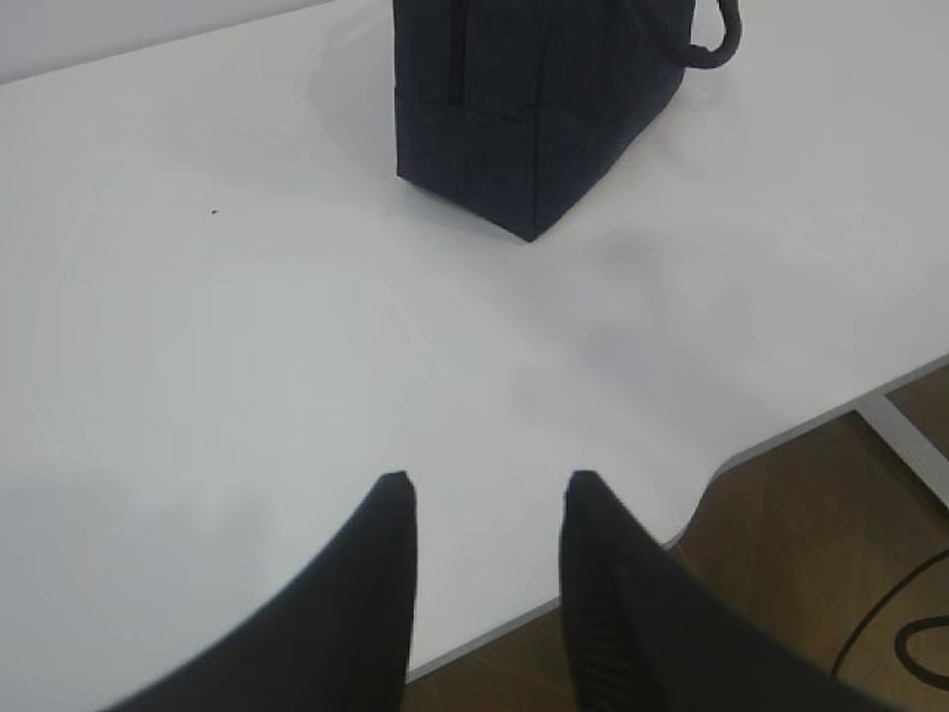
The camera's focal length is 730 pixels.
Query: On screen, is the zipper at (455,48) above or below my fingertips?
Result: In the image, the zipper at (455,48) is above the fingertips.
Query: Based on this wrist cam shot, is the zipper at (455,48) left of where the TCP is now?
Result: yes
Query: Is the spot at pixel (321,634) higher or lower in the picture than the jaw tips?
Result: In the picture, the spot at pixel (321,634) appears lower than the jaw tips.
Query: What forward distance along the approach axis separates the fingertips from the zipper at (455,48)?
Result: Roughly 36.4 centimetres ahead of the tips.
